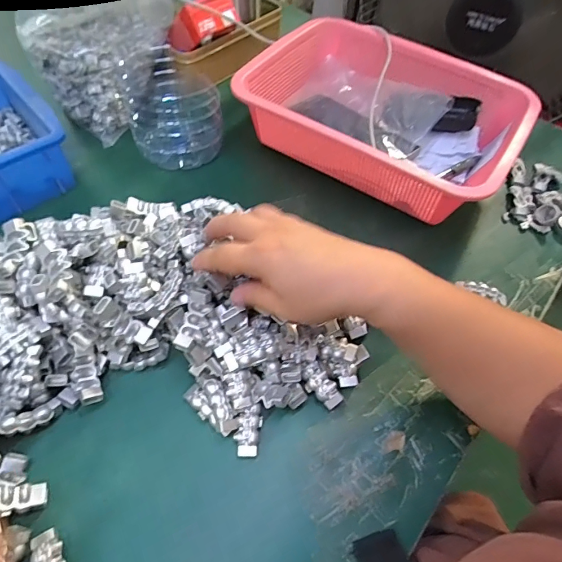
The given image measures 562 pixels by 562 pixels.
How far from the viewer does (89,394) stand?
1.031 ft

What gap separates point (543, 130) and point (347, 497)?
21.38 inches

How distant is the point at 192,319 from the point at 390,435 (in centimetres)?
18.2

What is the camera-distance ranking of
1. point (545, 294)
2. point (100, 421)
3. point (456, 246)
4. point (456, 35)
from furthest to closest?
1. point (456, 35)
2. point (456, 246)
3. point (545, 294)
4. point (100, 421)

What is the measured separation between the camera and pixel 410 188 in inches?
16.79

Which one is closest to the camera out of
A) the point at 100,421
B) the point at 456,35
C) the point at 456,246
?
the point at 100,421

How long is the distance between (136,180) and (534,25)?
0.766m

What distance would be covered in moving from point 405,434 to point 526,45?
802 mm

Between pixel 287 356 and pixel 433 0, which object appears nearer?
pixel 287 356

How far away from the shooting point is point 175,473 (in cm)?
31.5

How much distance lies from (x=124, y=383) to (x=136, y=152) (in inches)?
11.36

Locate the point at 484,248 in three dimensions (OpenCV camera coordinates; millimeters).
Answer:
(222, -35, 449)

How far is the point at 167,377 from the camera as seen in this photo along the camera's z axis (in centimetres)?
34.4

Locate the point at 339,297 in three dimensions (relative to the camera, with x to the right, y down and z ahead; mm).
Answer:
(38, 11, 268)

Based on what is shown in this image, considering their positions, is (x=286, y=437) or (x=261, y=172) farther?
(x=261, y=172)

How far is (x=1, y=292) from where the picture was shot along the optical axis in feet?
1.012

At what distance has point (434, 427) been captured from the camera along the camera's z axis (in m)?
0.336

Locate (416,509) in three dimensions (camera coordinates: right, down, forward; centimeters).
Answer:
(10.0, 16.7, 30.2)

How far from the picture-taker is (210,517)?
0.301 meters

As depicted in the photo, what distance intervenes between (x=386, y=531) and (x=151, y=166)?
43.4cm

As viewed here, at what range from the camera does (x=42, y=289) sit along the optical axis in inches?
11.84

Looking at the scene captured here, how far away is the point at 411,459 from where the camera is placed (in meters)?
0.321

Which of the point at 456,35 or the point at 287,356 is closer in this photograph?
the point at 287,356
